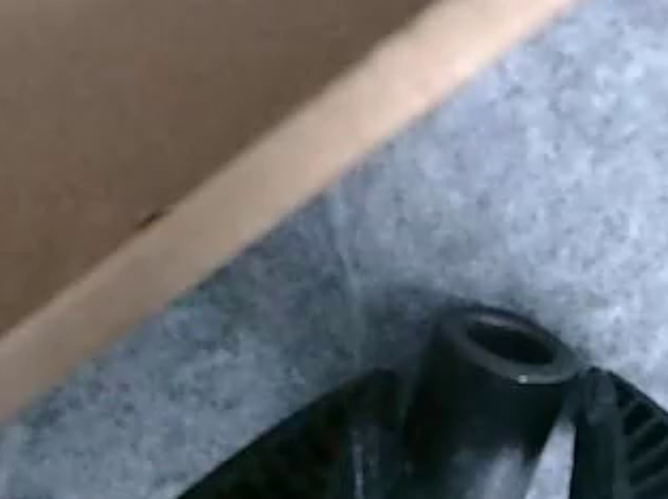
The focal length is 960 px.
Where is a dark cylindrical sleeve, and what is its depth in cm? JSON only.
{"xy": [472, 459], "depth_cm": 10.9}
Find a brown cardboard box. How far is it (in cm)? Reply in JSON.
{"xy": [80, 28], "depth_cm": 11.7}
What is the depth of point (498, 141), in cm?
11.7
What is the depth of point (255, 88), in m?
0.116
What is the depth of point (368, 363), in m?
0.127
